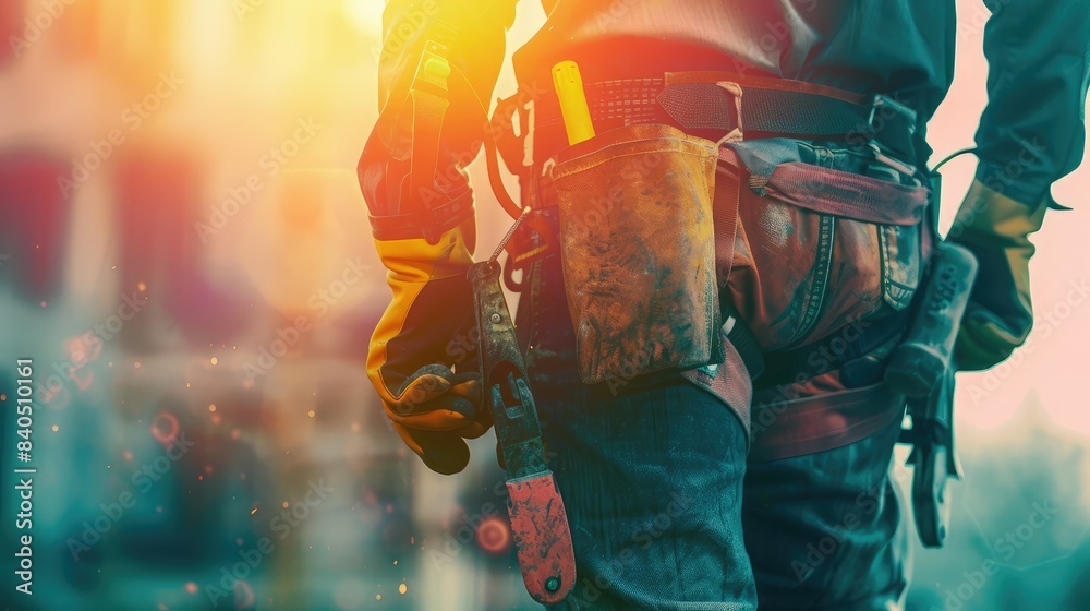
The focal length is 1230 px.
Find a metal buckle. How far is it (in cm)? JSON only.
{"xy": [888, 121], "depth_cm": 119.7}
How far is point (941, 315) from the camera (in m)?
1.23
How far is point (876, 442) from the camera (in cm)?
124.2
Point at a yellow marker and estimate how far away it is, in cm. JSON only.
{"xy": [572, 102], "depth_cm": 107.2}
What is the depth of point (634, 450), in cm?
103.7
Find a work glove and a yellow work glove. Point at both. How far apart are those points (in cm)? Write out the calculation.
Work glove: at (428, 349), depth ≈ 122.7 cm
Yellow work glove: at (997, 275), depth ≈ 132.3 cm
Difference in the image plane ≈ 60.8 cm
Depth difference = 132.3 - 122.7 = 9.6 cm
Straight-line distance = sqrt(difference in the image plane^2 + depth difference^2) = sqrt(60.8^2 + 9.6^2) = 61.6 cm
